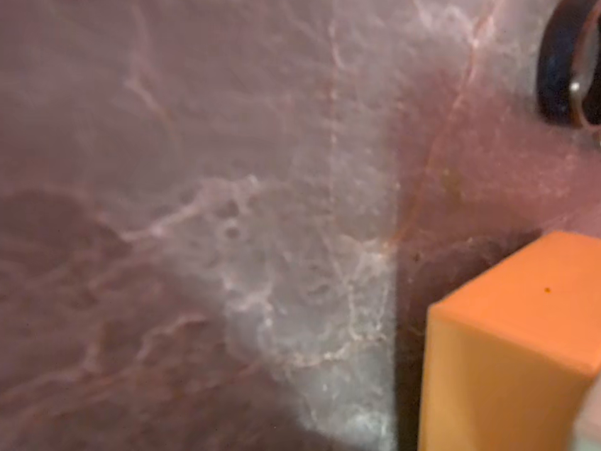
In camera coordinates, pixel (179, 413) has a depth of 63 mm.
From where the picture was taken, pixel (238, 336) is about 64 mm away.
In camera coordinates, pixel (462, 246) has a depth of 84 mm.
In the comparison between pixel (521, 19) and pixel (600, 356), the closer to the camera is pixel (600, 356).
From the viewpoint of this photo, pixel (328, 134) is 63 mm away.
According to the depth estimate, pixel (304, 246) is 66 mm from the camera.
